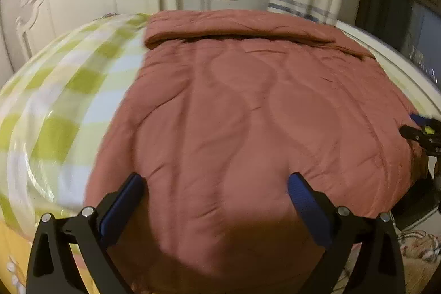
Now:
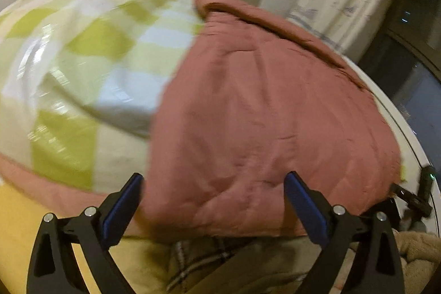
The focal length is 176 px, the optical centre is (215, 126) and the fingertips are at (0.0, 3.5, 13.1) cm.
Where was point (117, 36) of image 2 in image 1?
[61, 130]
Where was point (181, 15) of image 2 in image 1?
[130, 60]
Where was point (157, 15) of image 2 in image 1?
[106, 72]
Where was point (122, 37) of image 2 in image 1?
[66, 128]
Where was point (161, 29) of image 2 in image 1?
[103, 96]
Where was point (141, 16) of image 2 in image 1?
[89, 84]
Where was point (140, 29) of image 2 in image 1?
[85, 106]
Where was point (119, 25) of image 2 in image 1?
[64, 115]
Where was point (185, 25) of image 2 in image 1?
[128, 75]
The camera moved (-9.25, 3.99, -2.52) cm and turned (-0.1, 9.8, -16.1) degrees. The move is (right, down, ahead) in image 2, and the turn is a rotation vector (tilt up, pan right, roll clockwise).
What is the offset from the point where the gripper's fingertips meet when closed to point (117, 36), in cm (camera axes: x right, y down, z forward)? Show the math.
Match in image 1: (61, 130)
Lens distortion: too large to triangulate
Depth ~ 13.8 cm
Right of the camera ~ -9.8 cm
Down from the camera ~ -9.0 cm
Offset = (right, down, depth) - fingertips = (-9.8, -9.0, 13.8) - (0.0, 3.5, 13.1) = (-9.8, -12.5, 0.7) cm
If I closed now, would that point be between the fingertips? no
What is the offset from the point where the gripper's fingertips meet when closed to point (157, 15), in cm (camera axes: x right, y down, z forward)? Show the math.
Match in image 1: (106, 72)
Lens distortion: too large to triangulate
Depth ~ 22.2 cm
Right of the camera ~ -9.0 cm
Down from the camera ~ -17.2 cm
Offset = (right, down, depth) - fingertips = (-9.0, -17.2, 22.2) - (0.0, 3.5, 13.1) = (-9.0, -20.7, 9.1) cm
If I closed now, would that point be between the fingertips? no
